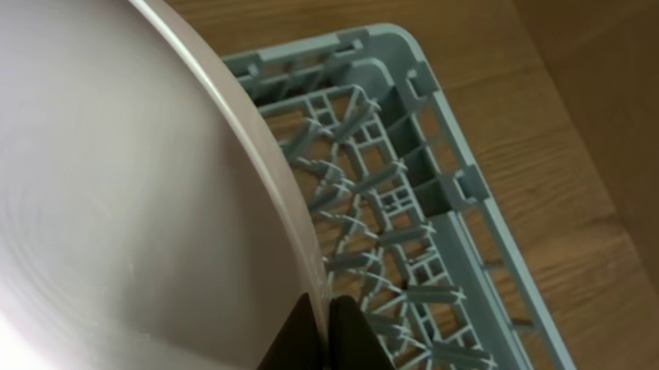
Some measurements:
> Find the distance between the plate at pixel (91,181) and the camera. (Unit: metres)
0.12 metres
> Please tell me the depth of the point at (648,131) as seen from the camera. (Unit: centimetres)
47 centimetres
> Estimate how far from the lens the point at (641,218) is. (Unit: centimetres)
51 centimetres
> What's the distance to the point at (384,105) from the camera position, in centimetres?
40 centimetres
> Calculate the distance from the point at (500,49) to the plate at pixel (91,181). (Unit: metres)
0.52 metres
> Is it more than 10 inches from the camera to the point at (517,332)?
Yes
